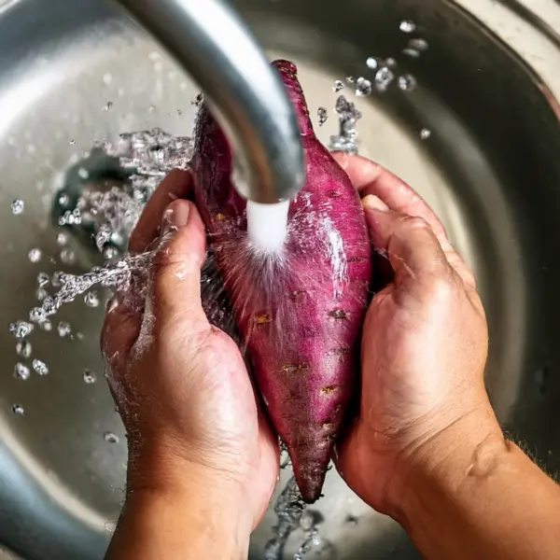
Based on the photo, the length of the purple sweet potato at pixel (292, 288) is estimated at 20.5 cm.
